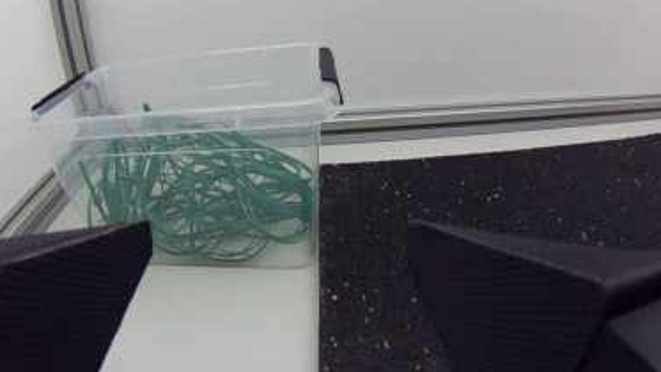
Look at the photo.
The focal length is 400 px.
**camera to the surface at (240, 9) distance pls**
I'd estimate 531 mm.

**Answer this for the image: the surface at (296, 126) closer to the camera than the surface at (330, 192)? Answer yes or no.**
Yes

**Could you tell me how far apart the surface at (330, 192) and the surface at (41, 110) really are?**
approx 327 mm

